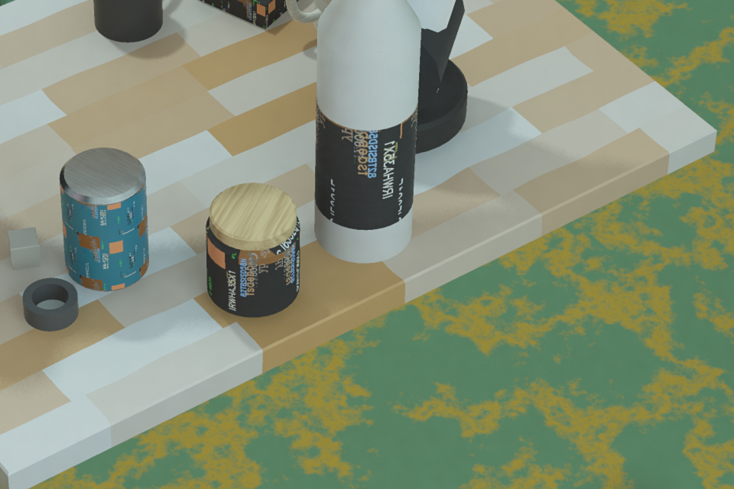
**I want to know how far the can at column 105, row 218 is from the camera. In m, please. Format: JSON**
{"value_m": 2.38}

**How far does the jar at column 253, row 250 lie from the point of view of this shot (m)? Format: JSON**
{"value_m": 2.37}

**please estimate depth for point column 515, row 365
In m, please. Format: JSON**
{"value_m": 3.62}

